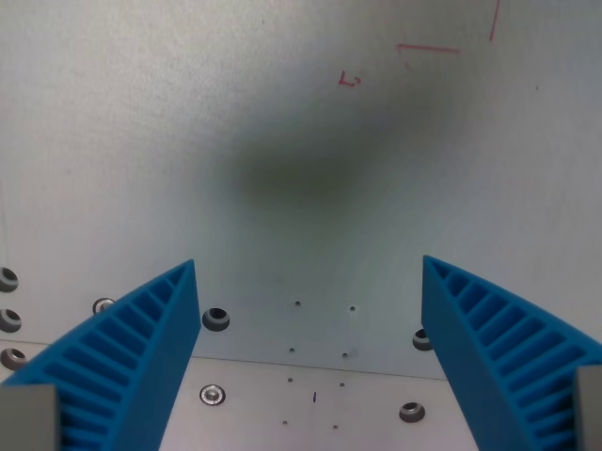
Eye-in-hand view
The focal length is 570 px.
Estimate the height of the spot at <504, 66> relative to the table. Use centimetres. 0.0 centimeters
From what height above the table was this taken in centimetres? 32.1 centimeters
